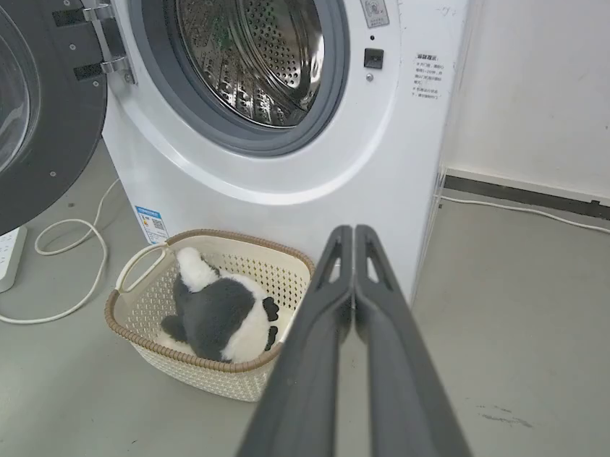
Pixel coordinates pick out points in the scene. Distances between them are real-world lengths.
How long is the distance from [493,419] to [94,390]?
648mm

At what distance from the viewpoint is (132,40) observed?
548 mm

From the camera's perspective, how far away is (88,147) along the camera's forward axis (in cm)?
58.6

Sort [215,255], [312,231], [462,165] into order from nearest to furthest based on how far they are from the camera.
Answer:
[312,231]
[215,255]
[462,165]

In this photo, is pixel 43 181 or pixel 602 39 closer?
pixel 43 181

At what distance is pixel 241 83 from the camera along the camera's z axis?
0.740 meters

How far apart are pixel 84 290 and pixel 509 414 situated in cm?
84.8

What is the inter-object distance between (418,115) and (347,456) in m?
0.480

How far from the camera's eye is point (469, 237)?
855 millimetres

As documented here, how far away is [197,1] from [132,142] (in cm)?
26.8

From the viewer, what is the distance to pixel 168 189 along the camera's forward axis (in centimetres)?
69.7

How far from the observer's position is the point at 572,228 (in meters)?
0.848

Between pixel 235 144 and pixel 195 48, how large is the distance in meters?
0.197

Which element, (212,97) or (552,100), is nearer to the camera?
(212,97)

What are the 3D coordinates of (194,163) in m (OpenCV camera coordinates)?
(-0.193, -0.115, 0.646)

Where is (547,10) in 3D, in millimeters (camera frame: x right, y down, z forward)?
(507, -460, 666)

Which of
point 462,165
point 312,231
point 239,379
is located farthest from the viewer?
point 462,165

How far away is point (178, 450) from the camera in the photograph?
1.794ft

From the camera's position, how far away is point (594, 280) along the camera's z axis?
715 millimetres

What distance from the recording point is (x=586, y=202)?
0.847 m

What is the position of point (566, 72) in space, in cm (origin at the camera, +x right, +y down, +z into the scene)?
(58.1, -34.9, 71.2)

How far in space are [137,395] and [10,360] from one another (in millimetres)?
267

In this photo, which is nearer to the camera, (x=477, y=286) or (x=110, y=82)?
(x=110, y=82)
